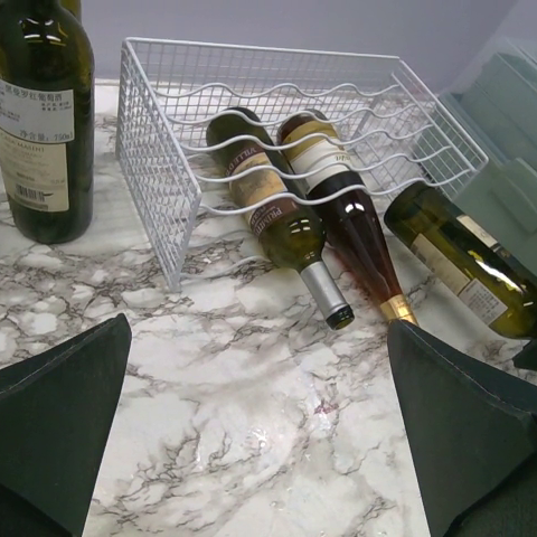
Suppose two grippers wait at opposite side edges of the image. Which one, right or left, has the shorter reach to the gold cap near (397,308)?

right

Relative to the gold cap near (397,308), is a leftward gripper move in the camera view a move toward or away from it?

away from

